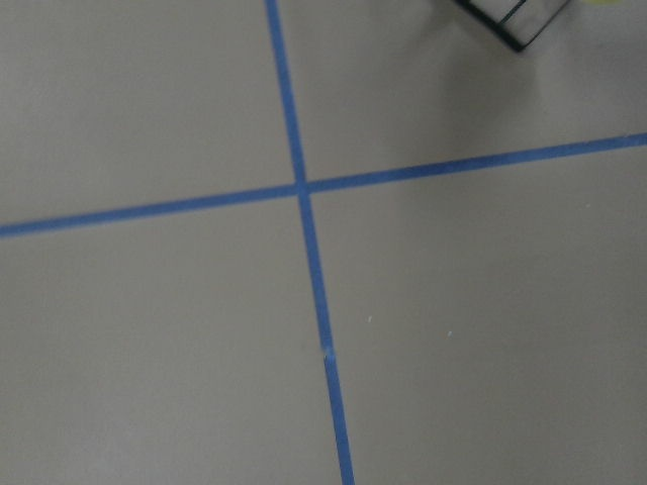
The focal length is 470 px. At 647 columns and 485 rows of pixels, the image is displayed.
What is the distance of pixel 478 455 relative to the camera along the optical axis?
38.3 centimetres

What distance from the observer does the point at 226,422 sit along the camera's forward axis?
1.230 ft

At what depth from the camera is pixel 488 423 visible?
38.4 centimetres

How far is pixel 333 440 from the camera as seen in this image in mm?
378

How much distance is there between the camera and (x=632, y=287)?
38.8 centimetres

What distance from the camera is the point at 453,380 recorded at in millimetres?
382

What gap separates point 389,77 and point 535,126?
0.412 ft

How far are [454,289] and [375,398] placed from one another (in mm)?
109

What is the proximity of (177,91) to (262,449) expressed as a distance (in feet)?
0.960

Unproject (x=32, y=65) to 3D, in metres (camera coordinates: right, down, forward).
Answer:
(-0.229, -0.142, 0.368)

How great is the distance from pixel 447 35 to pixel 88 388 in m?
0.401

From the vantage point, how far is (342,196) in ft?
1.238

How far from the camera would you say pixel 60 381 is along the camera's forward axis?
369 mm

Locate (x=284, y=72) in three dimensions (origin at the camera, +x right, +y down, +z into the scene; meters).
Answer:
(-0.031, -0.138, 0.374)

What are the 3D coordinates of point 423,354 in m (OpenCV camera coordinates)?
(0.080, 0.088, 0.381)

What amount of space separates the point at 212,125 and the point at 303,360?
200 millimetres

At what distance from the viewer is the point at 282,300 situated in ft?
1.233

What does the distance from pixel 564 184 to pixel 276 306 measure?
0.255 m
